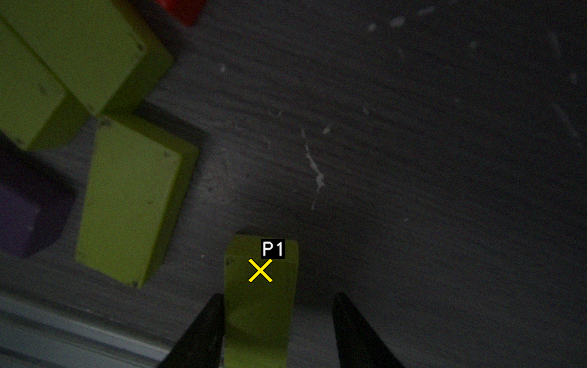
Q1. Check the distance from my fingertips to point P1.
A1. 2.8 centimeters

